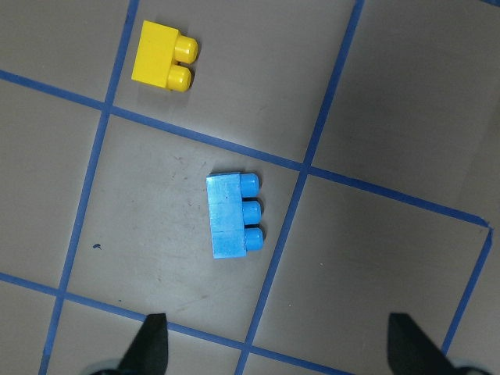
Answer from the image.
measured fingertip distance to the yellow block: 320 millimeters.
